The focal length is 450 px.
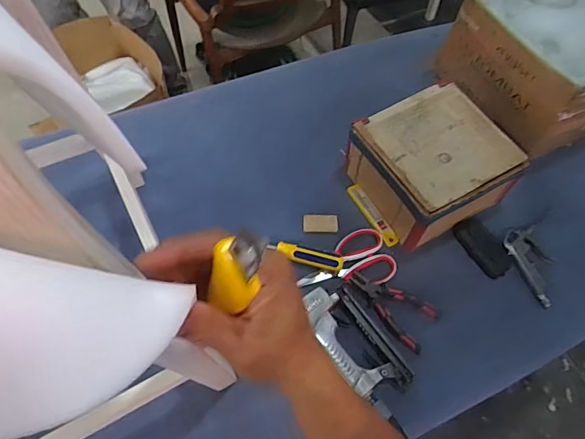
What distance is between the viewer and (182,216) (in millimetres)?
808

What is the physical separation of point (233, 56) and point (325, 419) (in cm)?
143.8

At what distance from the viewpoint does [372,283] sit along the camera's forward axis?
0.749 meters

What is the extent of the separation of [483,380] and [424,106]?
0.472 m

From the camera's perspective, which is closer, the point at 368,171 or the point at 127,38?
the point at 368,171

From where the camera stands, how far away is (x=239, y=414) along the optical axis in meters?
0.647

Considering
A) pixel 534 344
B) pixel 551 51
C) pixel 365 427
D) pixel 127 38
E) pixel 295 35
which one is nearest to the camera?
pixel 365 427

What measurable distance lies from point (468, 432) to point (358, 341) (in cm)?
87.0

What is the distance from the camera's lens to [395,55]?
1.095 metres

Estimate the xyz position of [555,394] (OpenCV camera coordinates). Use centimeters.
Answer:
(80.1, 53.1, 137.4)

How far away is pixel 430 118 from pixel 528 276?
31.7cm

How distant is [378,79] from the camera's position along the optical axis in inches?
41.62

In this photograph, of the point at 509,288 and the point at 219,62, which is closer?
the point at 509,288

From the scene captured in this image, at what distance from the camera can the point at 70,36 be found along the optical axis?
4.950 feet

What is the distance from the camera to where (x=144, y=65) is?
1540mm

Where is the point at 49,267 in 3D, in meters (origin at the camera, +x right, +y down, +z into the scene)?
(-0.099, 0.019, 0.184)

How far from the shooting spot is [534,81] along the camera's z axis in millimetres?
797

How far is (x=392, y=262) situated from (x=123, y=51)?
1.270 metres

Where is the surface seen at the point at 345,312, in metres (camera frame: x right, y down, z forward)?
(0.084, 0.149, 0.719)

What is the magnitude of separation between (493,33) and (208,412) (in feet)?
2.709

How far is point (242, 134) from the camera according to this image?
92.5cm

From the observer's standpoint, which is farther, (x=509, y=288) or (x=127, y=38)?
(x=127, y=38)

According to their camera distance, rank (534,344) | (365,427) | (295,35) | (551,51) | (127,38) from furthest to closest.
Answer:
(295,35) → (127,38) → (551,51) → (534,344) → (365,427)
